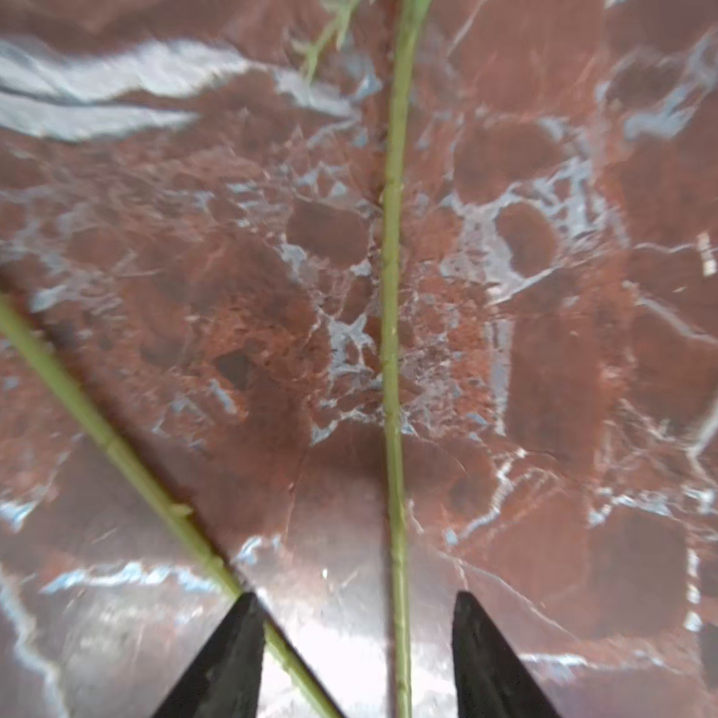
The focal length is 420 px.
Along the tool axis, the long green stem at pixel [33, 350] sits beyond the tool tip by 3.0cm.
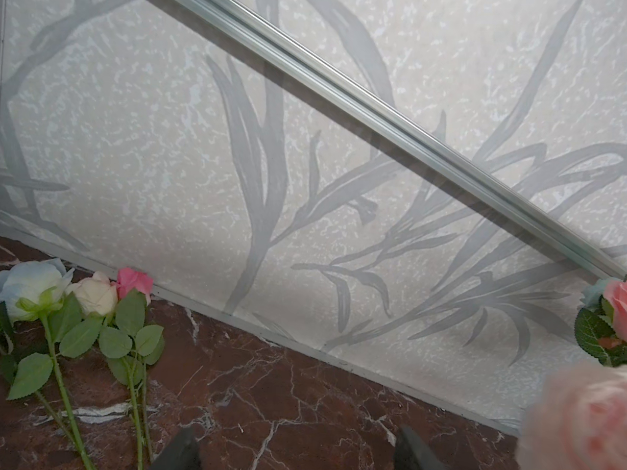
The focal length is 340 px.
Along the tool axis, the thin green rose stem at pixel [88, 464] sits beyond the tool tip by 16.4cm.
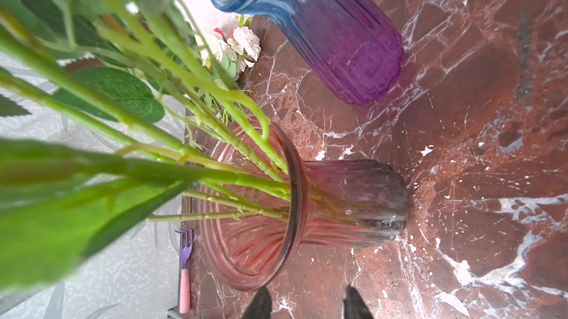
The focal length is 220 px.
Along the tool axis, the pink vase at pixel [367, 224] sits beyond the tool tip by 10.2cm.
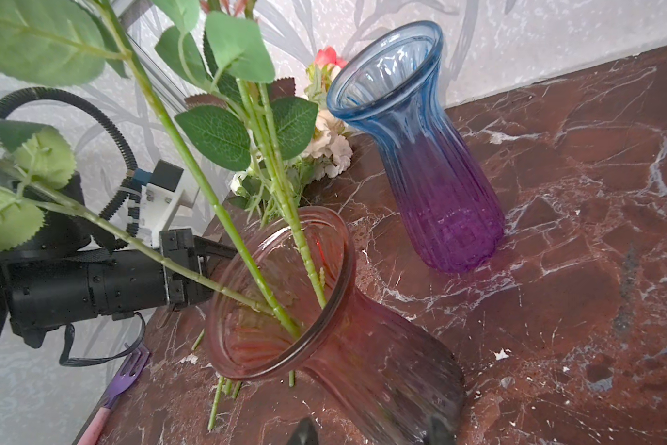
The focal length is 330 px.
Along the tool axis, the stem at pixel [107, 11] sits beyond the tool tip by 9.6cm.
